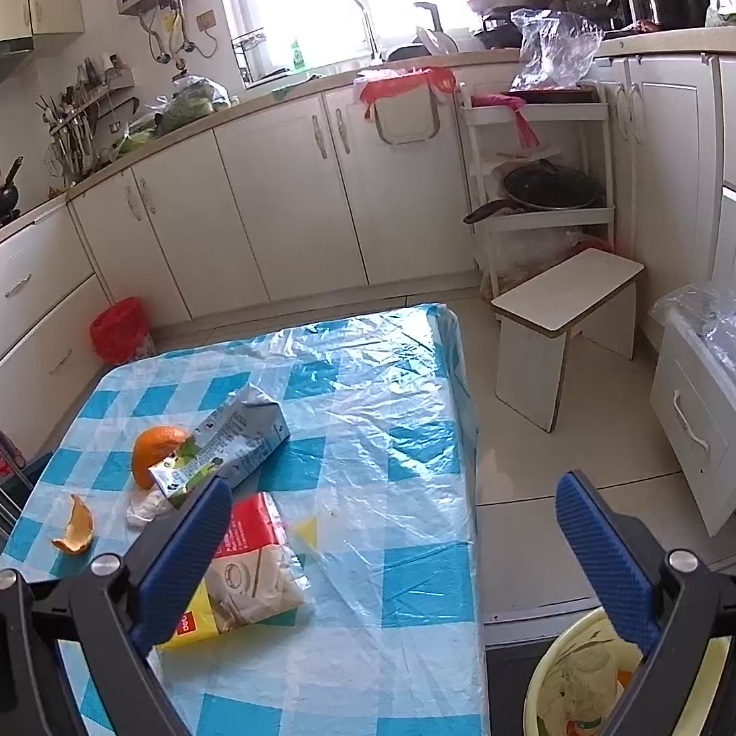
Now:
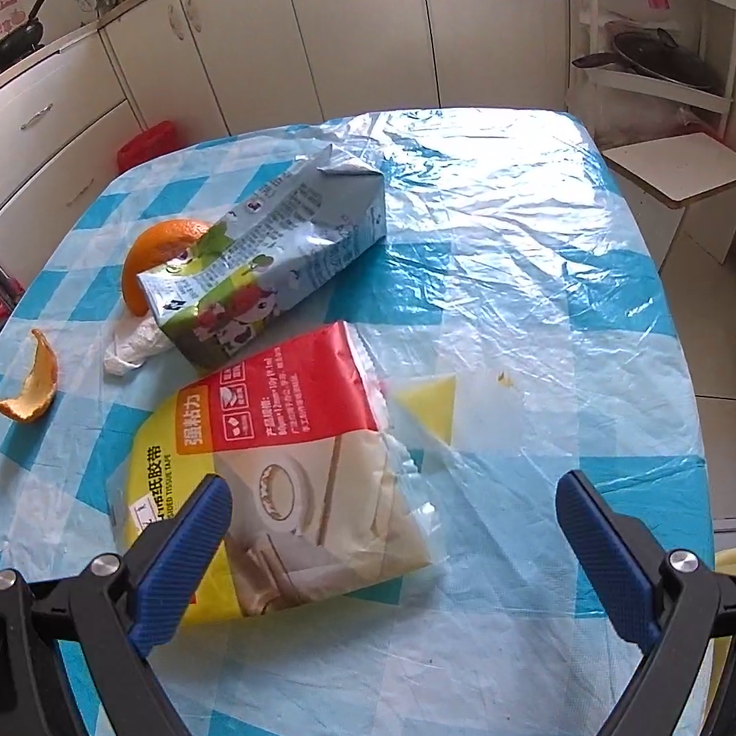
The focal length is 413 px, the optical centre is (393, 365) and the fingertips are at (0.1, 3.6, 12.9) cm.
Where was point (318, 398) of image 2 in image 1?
[250, 531]
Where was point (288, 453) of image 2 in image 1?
[237, 558]
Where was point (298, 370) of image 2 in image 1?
[241, 518]
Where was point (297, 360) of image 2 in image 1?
[240, 513]
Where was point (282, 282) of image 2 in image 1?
[230, 472]
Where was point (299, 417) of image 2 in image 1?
[242, 541]
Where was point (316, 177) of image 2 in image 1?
[241, 407]
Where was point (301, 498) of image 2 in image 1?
[244, 577]
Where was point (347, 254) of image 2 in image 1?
[264, 452]
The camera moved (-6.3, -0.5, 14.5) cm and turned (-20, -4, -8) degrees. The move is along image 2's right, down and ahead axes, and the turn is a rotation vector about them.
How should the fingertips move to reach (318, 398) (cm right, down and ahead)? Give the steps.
Same point in image 1: (250, 531)
Lens distortion: too large to triangulate
Estimated depth ≈ 14.5 cm
Right of the camera = (x − centre x) × depth ÷ focal length = (318 − 393) × 14.5 ÷ 413 = -2.6 cm
Down from the camera = (y − centre y) × depth ÷ focal length = (398 − 365) × 14.5 ÷ 413 = 1.2 cm
From the fingertips = (right, down, depth) − fingertips = (-2.6, 1.2, 14.5) − (0.1, 3.6, 12.9) = (-2.7, -2.4, 1.6) cm
Between the fingers? no
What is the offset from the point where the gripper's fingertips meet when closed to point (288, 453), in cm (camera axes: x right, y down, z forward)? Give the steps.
Same point in image 1: (237, 558)
Lens distortion: too large to triangulate
Estimated depth ≈ 13.5 cm
Right of the camera ≈ -3.6 cm
Down from the camera ≈ 3.0 cm
From the fingertips = (right, down, depth) − fingertips = (-3.6, 3.0, 13.5) − (0.1, 3.6, 12.9) = (-3.7, -0.6, 0.6) cm
Between the fingers? maybe
